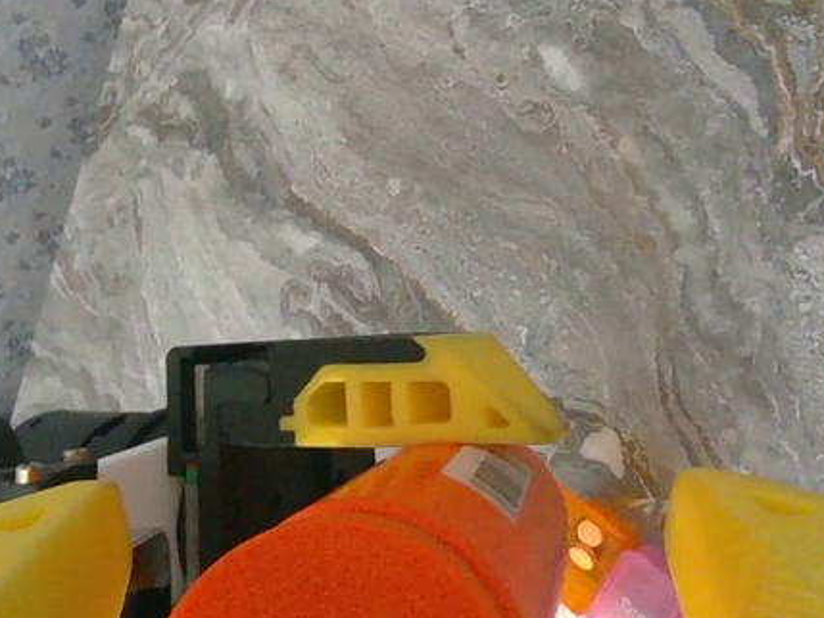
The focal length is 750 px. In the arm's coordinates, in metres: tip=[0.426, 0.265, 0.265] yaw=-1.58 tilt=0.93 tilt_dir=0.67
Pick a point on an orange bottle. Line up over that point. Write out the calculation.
Orange bottle: pixel (417, 576)
Spot straight below the gripper: (817, 431)
Offset right in the picture ≈ -0.003 m
Offset up in the picture ≈ -0.009 m
Picture right, in the arm's axes = (cos(yaw), sin(yaw)) = (cos(-1.58), sin(-1.58)) = (-0.009, -1.000)
Picture up, in the arm's axes = (-sin(yaw), cos(yaw)) = (1.000, -0.009)
Move = offset right · picture right + offset up · picture up = -0.003 · (-0.009, -1.000) + (-0.009) · (1.000, -0.009) = (-0.009, 0.003) m
New position = tip + move = (0.426, 0.265) + (-0.009, 0.003) = (0.417, 0.268) m
Distance to move = √((-0.009)² + 0.003²) = 0.009 m
Lined up before moving (within 0.02 m)? 0.009 < 0.02, so yes
